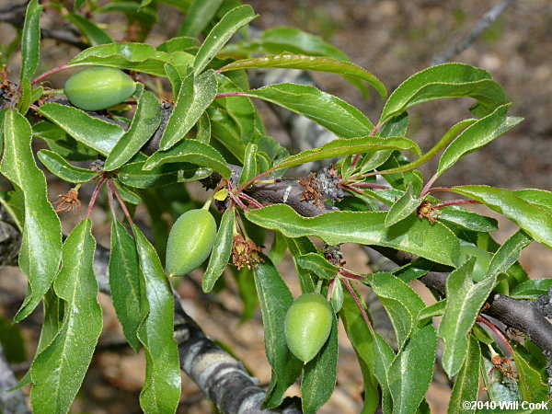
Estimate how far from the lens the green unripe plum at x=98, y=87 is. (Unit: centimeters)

26.2 cm

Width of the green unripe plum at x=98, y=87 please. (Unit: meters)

0.012 m

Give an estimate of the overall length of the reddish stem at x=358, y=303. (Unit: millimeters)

16 mm

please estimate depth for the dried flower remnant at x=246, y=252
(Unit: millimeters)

254 mm

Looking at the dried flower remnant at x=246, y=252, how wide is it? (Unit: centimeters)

0.9 cm

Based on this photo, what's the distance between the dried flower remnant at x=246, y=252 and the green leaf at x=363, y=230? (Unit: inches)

1.5 in

